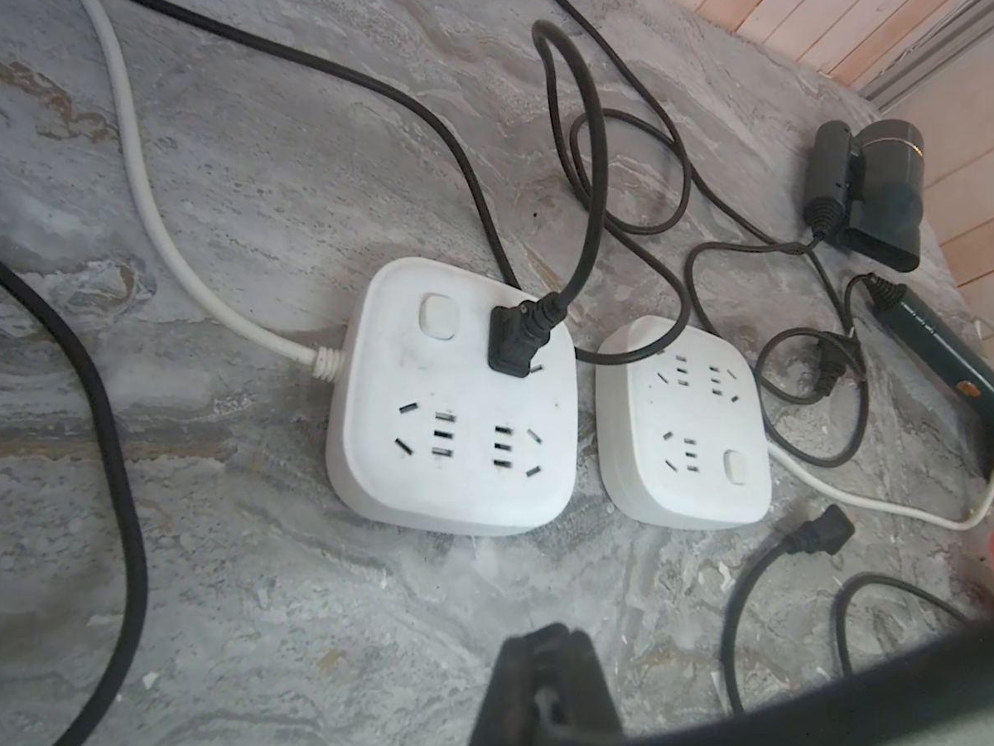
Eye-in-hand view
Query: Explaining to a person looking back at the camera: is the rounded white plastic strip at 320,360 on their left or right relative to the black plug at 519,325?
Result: Right
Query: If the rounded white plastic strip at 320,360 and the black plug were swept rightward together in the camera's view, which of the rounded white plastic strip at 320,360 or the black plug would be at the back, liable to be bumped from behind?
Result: The rounded white plastic strip
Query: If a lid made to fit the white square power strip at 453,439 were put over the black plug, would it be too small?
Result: No
